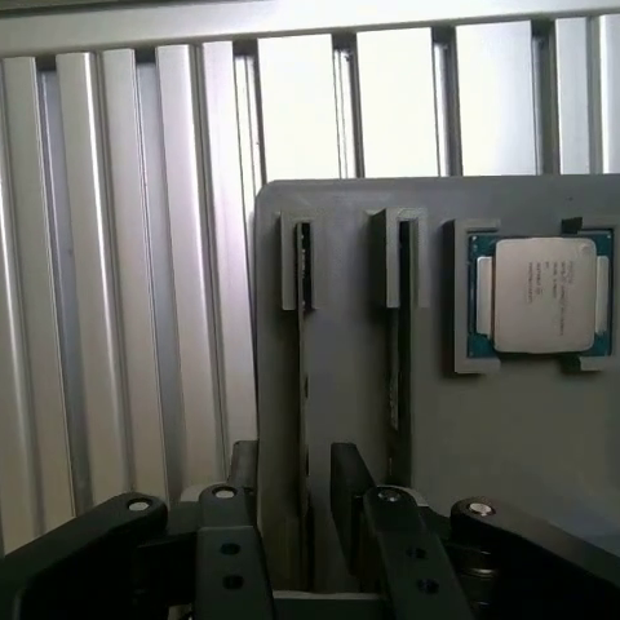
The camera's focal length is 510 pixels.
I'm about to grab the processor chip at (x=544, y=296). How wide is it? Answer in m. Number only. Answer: 0.038
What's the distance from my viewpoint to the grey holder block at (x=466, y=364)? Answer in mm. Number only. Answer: 190
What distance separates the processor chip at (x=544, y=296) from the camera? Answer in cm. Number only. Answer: 18.4
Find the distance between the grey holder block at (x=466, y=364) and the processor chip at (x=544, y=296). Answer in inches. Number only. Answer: 1.5
